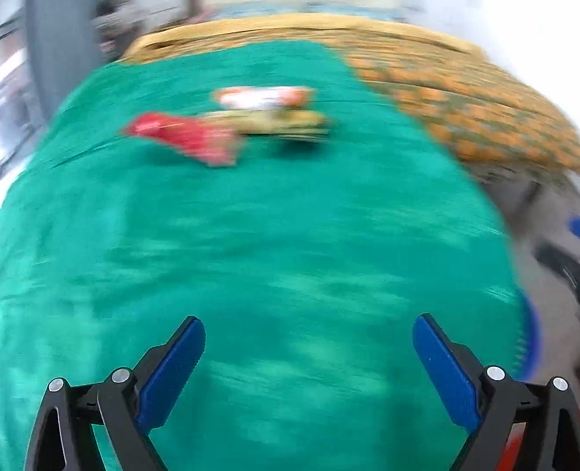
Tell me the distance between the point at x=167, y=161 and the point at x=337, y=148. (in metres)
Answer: Roughly 0.173 m in a straight line.
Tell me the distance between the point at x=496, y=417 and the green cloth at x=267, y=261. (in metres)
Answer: Roughly 0.146 m in a straight line.
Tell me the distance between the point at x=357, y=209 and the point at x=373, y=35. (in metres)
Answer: Roughly 1.045 m in a straight line.
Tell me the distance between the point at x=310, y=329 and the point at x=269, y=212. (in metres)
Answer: Roughly 0.092 m in a straight line.
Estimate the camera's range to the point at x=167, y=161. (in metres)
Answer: Close to 0.246 m.
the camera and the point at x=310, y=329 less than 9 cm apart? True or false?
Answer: false
